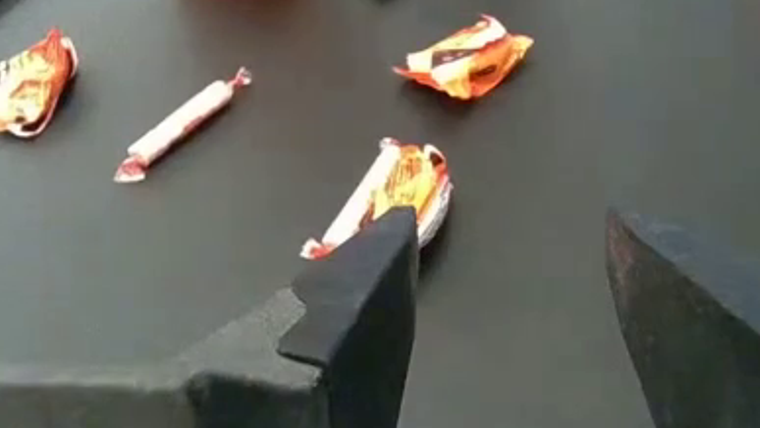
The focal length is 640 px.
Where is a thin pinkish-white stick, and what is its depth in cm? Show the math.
Pixel: (187, 122)
Edges: (115, 180), (245, 68)
Apparent size = √((245 − 115)² + (180 − 68)²) = 172 px
True size ≈ 9.6 cm
Depth = focal length × true size ÷ apparent size = 640 × 9.6 ÷ 172 = 35.7 cm
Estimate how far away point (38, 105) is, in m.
0.353
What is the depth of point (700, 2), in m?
0.429
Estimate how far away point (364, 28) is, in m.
0.420
